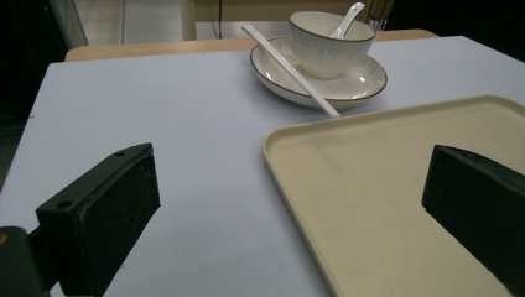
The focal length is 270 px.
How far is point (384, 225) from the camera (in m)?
0.217
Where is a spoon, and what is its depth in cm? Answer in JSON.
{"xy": [351, 14], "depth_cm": 38.6}
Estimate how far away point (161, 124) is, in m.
0.281
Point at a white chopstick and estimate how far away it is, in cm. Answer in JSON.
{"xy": [292, 71], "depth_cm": 32.8}
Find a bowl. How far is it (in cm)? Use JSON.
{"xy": [327, 55], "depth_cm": 32.6}
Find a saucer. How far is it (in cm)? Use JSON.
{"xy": [347, 90], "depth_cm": 35.9}
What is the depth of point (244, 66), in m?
0.397
